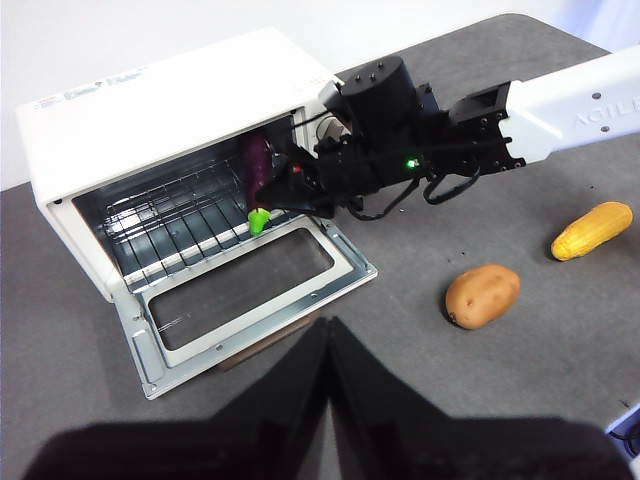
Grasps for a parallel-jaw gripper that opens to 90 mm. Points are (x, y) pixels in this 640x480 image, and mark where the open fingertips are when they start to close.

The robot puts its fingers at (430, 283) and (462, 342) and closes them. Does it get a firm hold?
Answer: No

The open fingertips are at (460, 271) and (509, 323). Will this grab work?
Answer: Yes

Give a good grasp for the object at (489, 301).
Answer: [[442, 289], [520, 303]]

